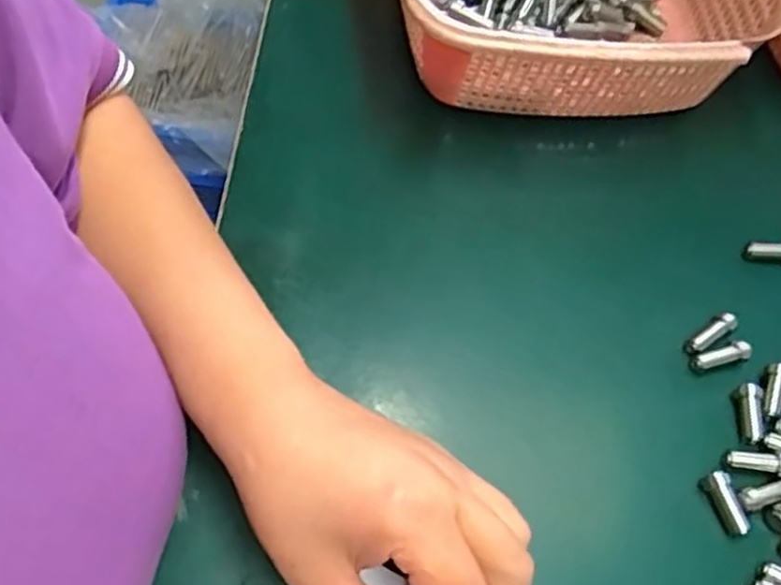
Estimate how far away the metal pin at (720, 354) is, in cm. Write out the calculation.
Edges: (690, 365), (751, 348)
True span ≈ 3.0 cm
Span in pixels = √((751 - 690)² + (365 - 348)²) = 63 px
Focal length ≈ 740 px
Distance = focal length × true span / span in pixels = 740 × 3.0 / 63 = 35.2 cm
